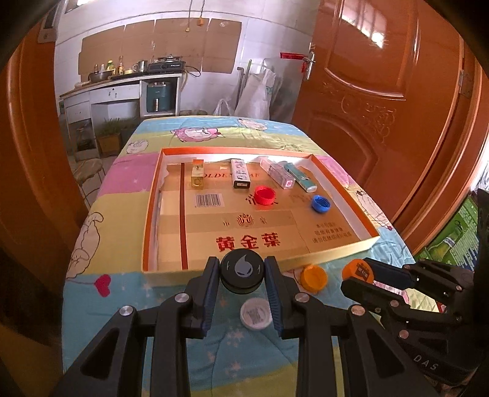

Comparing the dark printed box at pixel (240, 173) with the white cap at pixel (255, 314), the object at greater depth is the dark printed box.
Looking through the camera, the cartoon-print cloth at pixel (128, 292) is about 14.6 cm away.
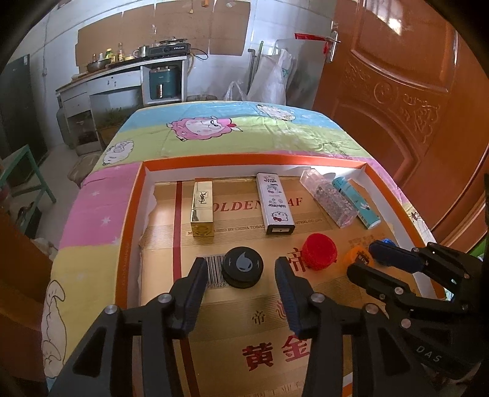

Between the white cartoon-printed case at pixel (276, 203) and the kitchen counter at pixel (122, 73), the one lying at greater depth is the kitchen counter.
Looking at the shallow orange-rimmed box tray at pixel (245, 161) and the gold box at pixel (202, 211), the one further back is the shallow orange-rimmed box tray.
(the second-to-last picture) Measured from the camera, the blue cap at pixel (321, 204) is 28.6 cm away.
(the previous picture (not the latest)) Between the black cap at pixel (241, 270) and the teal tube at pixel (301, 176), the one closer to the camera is the black cap.
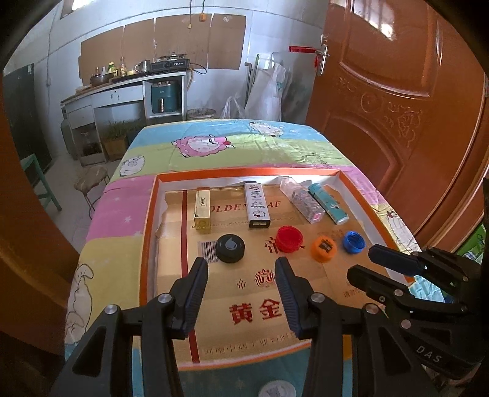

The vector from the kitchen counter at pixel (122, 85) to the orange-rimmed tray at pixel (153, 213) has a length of 153.3 cm.
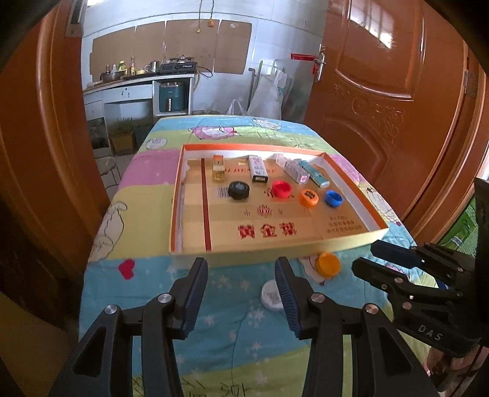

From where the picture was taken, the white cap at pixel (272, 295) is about 16.5 cm away.
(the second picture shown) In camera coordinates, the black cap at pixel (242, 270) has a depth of 12.5 cm.
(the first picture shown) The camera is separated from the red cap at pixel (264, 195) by 27.3 cm.
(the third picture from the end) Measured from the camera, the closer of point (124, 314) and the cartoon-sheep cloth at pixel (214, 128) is point (124, 314).
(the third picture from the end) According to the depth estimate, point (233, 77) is 149.9 cm from the camera.
